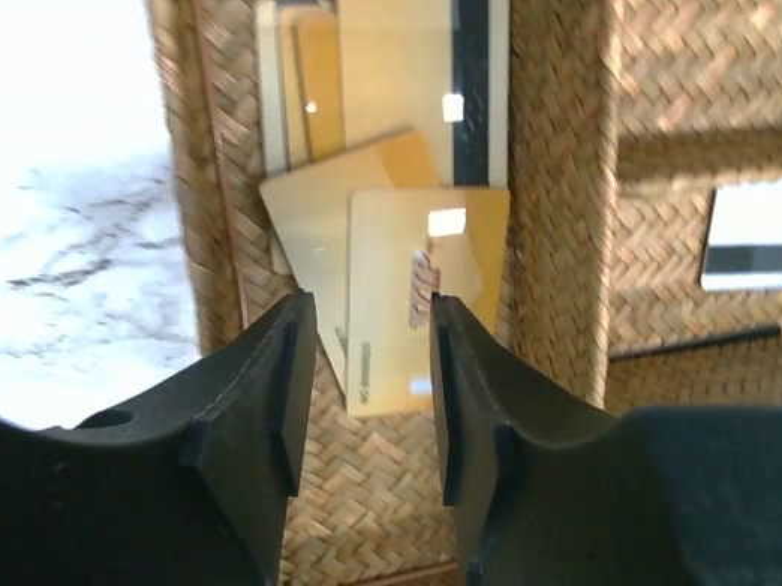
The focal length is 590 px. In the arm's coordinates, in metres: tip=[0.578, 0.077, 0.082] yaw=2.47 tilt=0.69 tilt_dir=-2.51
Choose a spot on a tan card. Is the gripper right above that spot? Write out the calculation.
Tan card: pixel (421, 242)
Spot straight below the gripper: (348, 263)
Offset right in the image: about 0.025 m
Offset up in the image: about 0.006 m
Image right, in the arm's axes = (cos(yaw), sin(yaw)) = (cos(2.47), sin(2.47)) = (-0.783, 0.622)
Image up, in the arm's axes = (-sin(yaw), cos(yaw)) = (-0.622, -0.783)
Move = offset right * image right + offset up * image up = 0.025 * (-0.783, 0.622) + 0.006 * (-0.622, -0.783) = (-0.023, 0.011) m
Target = tip + move = (0.578, 0.077) + (-0.023, 0.011) = (0.555, 0.088) m
Distance to move = sqrt((-0.023)^2 + 0.011^2) = 0.025 m
Lined up (within 0.02 m)? 0.025 >= 0.02, so no
